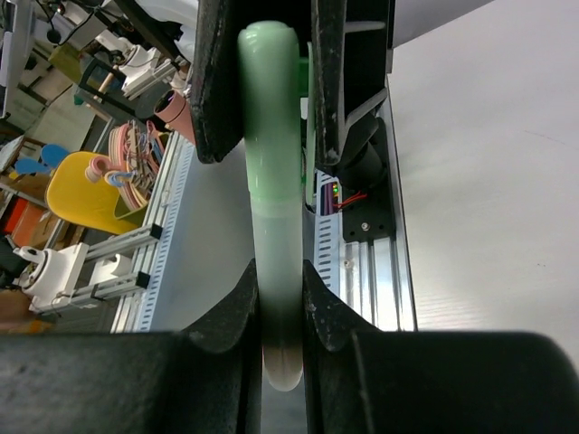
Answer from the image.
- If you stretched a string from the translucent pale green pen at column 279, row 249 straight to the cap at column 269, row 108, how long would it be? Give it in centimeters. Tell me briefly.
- Around 3.7 centimetres.
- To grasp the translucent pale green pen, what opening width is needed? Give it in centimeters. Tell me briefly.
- 1.3 centimetres or so.
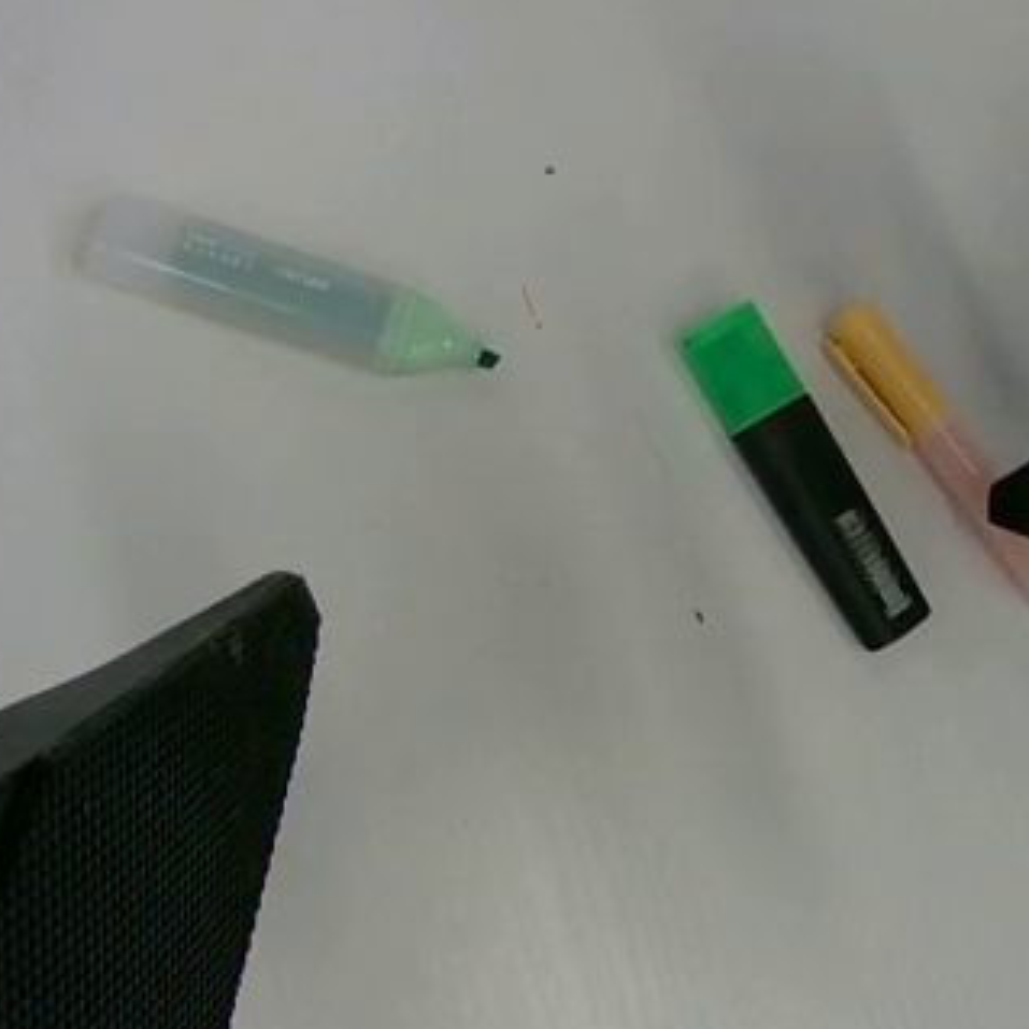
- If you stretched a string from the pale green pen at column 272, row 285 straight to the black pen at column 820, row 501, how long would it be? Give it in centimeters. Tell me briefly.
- Around 15.8 centimetres.
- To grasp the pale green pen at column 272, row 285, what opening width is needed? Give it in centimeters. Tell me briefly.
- 2.3 centimetres or so.
